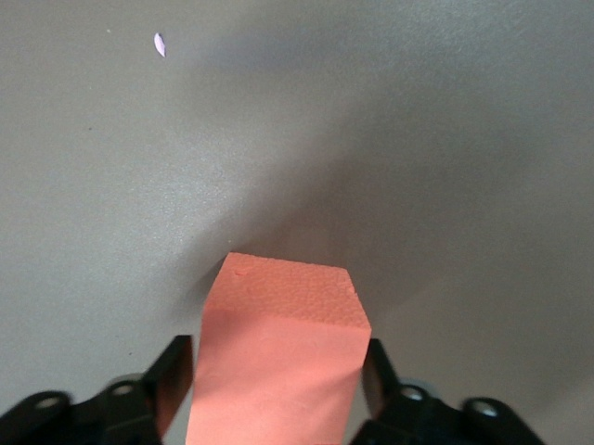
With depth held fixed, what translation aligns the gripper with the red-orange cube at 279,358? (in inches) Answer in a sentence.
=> Shift 0.1 in to the right and 0.7 in up.
